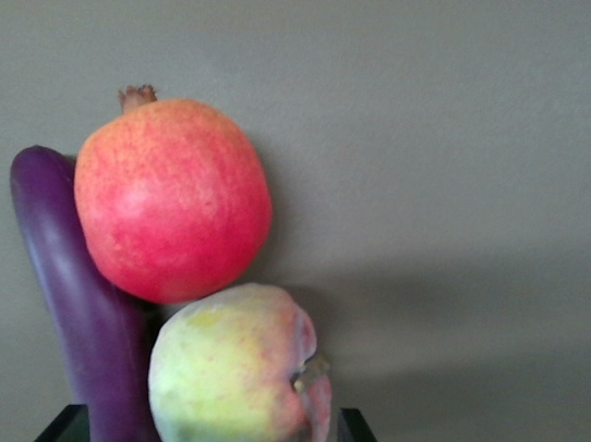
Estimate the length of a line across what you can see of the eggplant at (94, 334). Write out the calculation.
True span: about 3.7 cm
Edges: (62, 344), (147, 320)
Span in the image = sqrt((147 - 62)^2 + (344 - 320)^2) = 88 px
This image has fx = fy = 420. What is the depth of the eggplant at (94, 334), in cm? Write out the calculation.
Depth = focal length * true span / span in the image = 420 * 3.7 / 88 = 17.7 cm
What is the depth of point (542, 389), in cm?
19.4
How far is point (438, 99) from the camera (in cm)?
19.0
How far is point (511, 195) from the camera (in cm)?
18.9
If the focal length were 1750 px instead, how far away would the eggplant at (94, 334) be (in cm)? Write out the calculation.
Depth = focal length * true span / span in the image = 1750 * 3.7 / 88 = 73.6 cm
